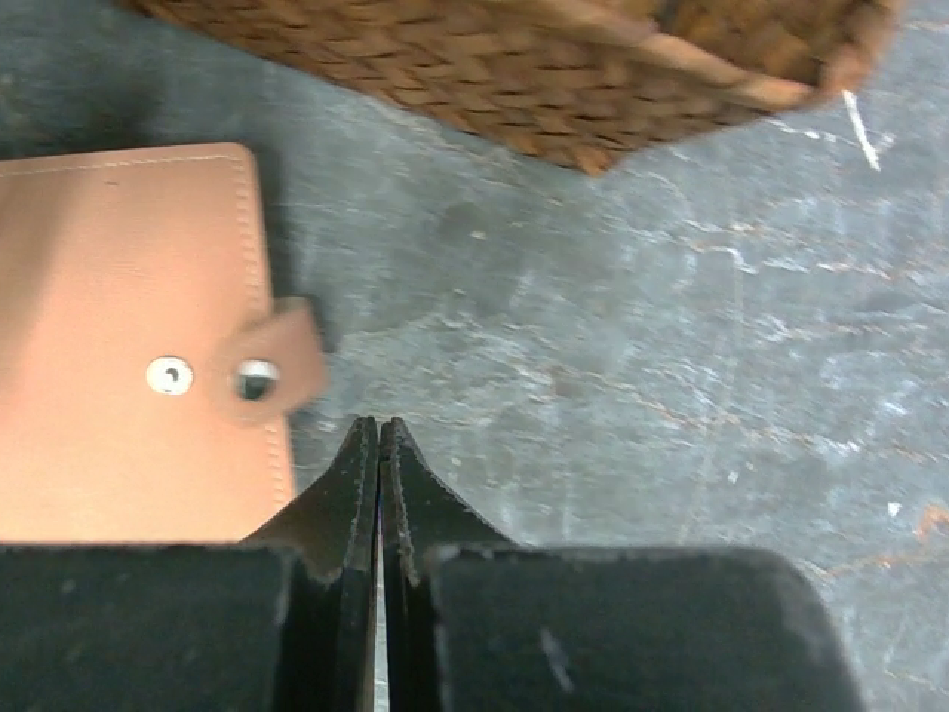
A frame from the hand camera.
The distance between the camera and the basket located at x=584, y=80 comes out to 122 mm.
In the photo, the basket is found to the right of the gripper.
